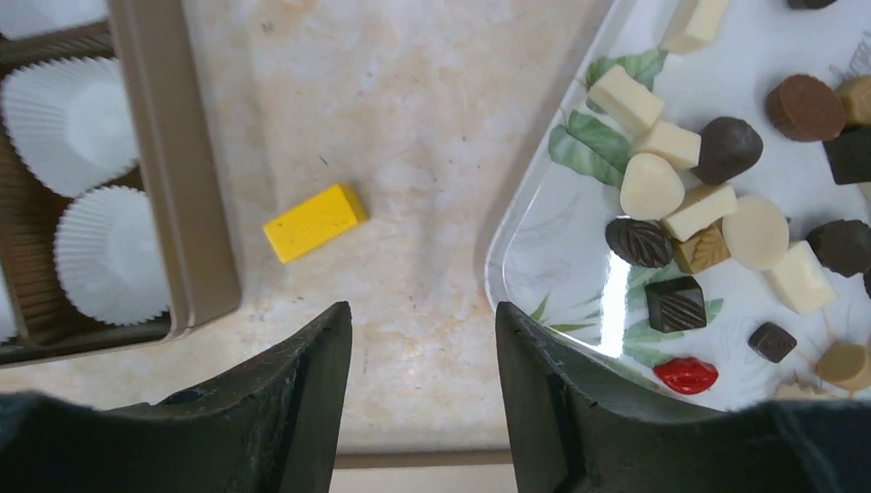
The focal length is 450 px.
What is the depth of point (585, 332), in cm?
25.9
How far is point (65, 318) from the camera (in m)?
0.253
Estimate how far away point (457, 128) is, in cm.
25.6
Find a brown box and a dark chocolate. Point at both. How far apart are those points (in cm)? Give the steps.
Brown box: at (140, 36), depth ≈ 21.7 cm
Dark chocolate: at (676, 298), depth ≈ 23.7 cm
Difference in the image plane ≈ 30.5 cm
Depth difference = 23.7 - 21.7 = 2.0 cm
Total distance = sqrt(difference in the image plane^2 + depth difference^2) = sqrt(30.5^2 + 2.0^2) = 30.6 cm
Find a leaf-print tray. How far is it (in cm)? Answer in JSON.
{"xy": [555, 272], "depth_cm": 25.6}
